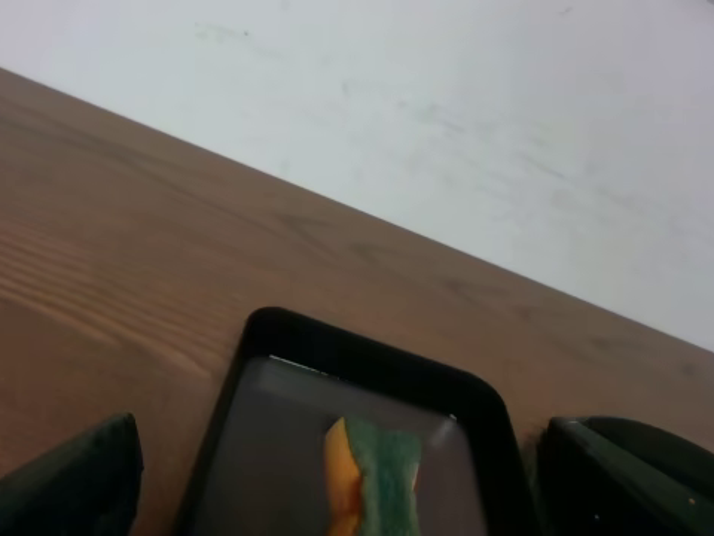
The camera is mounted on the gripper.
lens-to-surface at (97, 166) distance: 45.8 centimetres
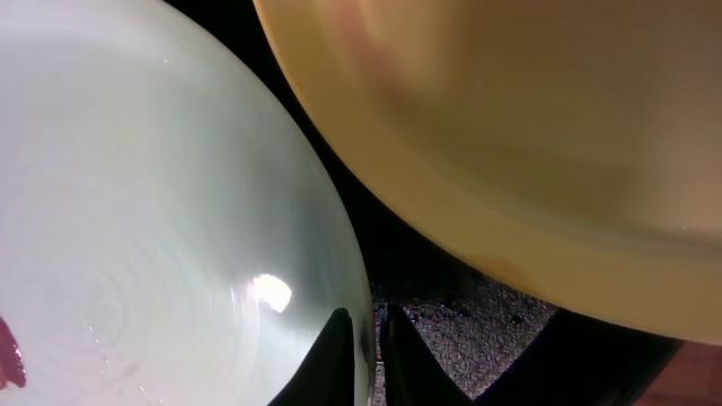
lens-to-surface at (292, 108) distance: 9.7 centimetres
